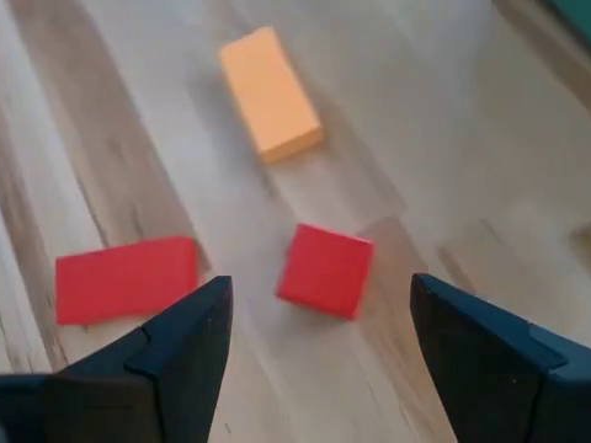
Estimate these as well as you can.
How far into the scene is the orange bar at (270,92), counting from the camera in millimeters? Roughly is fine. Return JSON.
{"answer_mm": 184}
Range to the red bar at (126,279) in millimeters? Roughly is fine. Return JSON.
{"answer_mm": 171}
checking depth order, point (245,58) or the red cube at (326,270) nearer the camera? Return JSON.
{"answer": "red cube at (326,270)"}
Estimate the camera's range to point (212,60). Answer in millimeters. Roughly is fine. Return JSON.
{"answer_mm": 212}
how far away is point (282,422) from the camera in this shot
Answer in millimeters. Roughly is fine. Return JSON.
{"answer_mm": 165}
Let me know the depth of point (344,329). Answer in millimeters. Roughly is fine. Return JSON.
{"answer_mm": 171}
